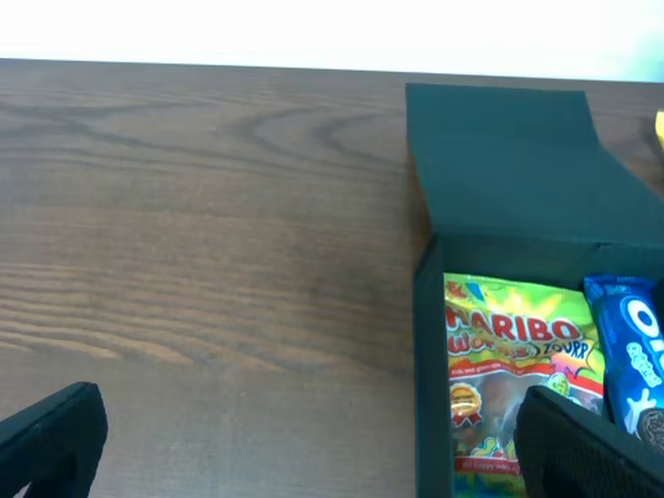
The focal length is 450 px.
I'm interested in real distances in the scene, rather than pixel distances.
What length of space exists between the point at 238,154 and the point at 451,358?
28.7 centimetres

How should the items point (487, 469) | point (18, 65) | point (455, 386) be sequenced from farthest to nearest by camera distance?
1. point (18, 65)
2. point (455, 386)
3. point (487, 469)

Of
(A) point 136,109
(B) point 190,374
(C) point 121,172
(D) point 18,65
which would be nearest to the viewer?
(B) point 190,374

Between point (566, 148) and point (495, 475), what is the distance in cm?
33.2

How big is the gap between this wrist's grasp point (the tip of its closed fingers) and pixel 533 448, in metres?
0.05

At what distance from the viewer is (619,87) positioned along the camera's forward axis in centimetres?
52.5

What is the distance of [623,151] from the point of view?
480 millimetres

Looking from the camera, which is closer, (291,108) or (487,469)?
(487,469)

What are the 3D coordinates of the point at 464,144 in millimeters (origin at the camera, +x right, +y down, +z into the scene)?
(133, -106, 464)

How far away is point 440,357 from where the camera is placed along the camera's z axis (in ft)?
0.97

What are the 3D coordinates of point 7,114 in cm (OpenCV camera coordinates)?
(-36.4, -15.1, 48.0)

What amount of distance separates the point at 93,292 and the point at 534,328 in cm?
37.1

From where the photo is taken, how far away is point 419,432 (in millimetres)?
333

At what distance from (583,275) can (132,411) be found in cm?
37.6

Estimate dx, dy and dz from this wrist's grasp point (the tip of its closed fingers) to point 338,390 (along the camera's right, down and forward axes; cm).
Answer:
(1.1, 7.8, 26.0)

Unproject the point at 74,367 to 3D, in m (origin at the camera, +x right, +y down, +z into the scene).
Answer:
(-0.211, 0.097, 0.354)

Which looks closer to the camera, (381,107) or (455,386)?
(455,386)

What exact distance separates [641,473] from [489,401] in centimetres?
27.7

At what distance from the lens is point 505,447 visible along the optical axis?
306mm

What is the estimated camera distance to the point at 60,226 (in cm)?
41.4

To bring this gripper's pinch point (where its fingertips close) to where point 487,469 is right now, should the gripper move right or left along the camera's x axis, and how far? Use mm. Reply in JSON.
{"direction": "right", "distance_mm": 108}

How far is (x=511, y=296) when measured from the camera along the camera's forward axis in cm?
37.2

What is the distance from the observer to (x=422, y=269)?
0.37 meters

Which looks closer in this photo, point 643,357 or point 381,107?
point 643,357

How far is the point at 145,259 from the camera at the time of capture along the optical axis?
402 millimetres

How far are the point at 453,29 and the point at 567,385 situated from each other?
389 mm

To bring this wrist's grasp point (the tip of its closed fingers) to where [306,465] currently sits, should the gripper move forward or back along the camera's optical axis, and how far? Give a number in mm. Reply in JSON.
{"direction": "forward", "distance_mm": 234}
